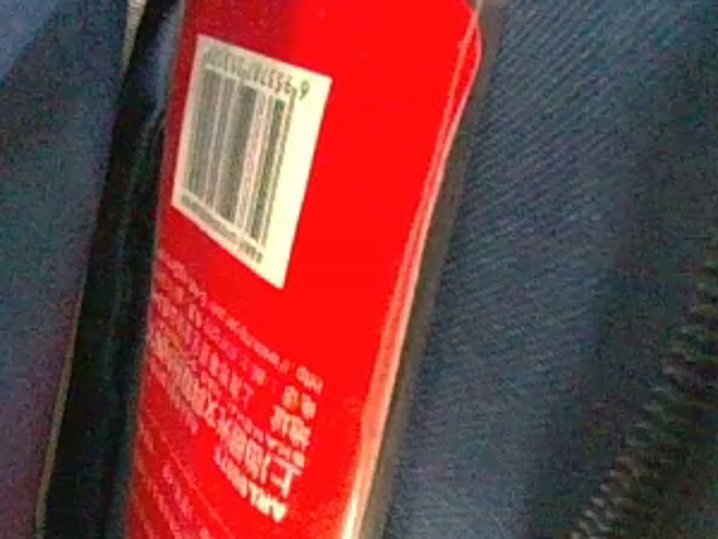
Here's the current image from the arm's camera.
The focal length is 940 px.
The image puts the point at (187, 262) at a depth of 141 mm.
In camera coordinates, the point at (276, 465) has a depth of 120 mm.
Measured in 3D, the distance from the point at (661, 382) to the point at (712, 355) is 5 mm.
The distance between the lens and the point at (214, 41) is 139 mm.
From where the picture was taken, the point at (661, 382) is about 78 mm away.
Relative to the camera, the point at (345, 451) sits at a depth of 109 mm.
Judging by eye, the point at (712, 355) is 76 mm from the camera.
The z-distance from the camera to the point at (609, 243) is 82 mm.
